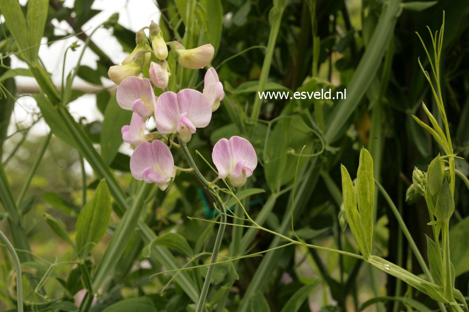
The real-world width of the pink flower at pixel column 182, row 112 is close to 0.023 metres.
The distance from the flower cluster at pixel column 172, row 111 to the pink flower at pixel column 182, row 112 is 0.004 metres.
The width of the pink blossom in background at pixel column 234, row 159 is 0.021 metres.
